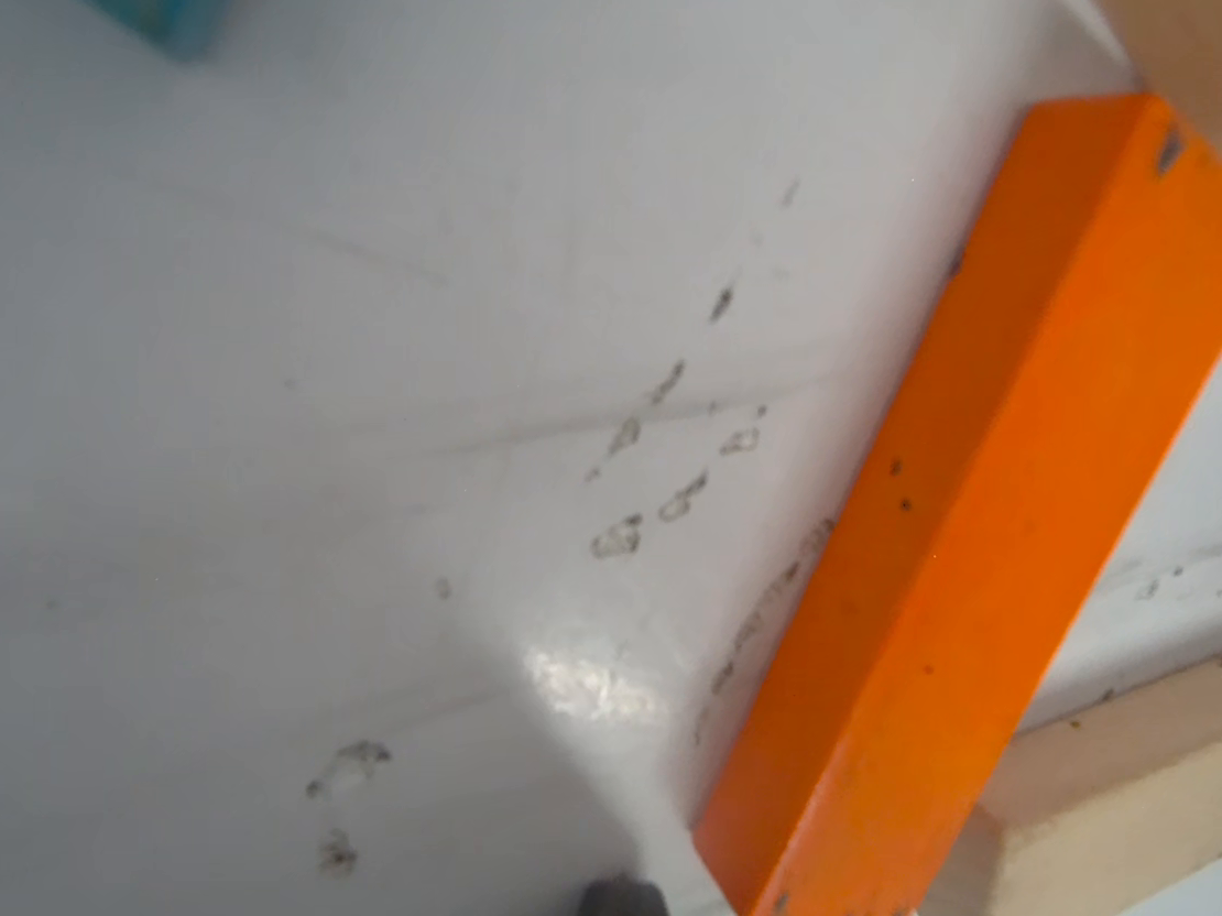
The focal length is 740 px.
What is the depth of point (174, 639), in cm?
6.3
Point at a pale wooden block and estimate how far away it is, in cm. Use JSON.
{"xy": [1142, 787], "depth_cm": 10.7}
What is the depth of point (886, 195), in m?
0.073
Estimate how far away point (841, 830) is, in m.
0.086
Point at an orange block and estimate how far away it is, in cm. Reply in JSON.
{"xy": [1120, 250], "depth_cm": 7.0}
